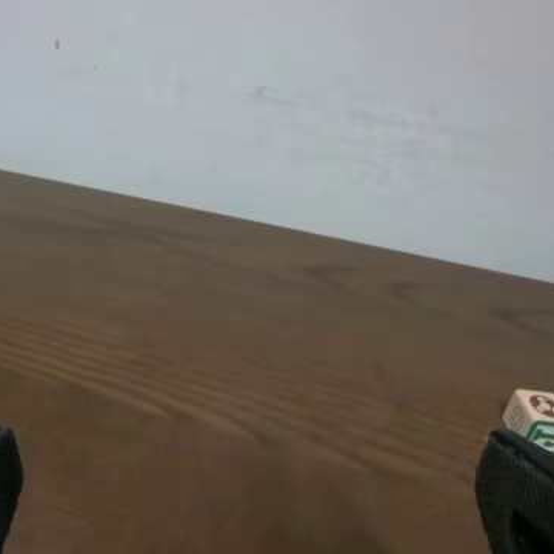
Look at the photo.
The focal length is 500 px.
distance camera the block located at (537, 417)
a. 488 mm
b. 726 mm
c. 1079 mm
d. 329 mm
d. 329 mm
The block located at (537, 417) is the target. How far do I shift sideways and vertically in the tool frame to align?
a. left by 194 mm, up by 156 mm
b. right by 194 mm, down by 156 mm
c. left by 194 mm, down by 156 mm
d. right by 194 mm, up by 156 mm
b. right by 194 mm, down by 156 mm
